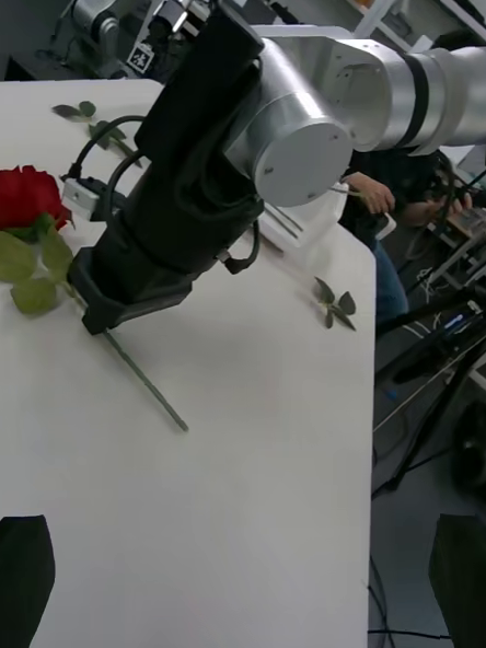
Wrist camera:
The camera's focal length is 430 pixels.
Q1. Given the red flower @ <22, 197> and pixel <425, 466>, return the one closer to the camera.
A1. The red flower @ <22, 197>.

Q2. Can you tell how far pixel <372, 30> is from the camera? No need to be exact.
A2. Around 4.51 meters.

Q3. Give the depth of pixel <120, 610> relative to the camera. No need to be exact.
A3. Around 0.28 meters.

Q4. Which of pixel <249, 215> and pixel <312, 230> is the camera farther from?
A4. Pixel <312, 230>.

